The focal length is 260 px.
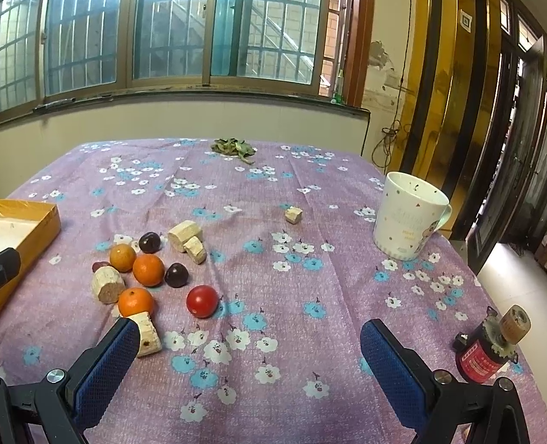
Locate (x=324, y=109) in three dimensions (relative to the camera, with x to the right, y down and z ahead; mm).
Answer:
(286, -615, 1333)

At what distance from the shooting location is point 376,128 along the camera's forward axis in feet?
4.62

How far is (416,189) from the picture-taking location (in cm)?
37.3

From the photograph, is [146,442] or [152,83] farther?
[152,83]

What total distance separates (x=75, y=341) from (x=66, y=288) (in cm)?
7.7

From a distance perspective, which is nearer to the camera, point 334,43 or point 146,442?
point 146,442

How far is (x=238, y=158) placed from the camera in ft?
2.02

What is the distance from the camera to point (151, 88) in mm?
1187

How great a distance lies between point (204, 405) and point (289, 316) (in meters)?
0.12

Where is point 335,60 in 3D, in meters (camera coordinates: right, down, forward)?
(0.381, -0.955, 1.315)

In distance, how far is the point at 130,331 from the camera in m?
0.09

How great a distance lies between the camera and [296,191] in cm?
49.5

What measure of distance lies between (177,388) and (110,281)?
0.12 metres

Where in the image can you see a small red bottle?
(483, 353)

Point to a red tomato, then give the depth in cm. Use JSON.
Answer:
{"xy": [201, 301], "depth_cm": 21.9}

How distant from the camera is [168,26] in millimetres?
1106

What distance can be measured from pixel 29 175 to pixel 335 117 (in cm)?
196.2

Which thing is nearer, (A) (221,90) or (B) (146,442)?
(B) (146,442)

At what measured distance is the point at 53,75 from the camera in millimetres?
1078
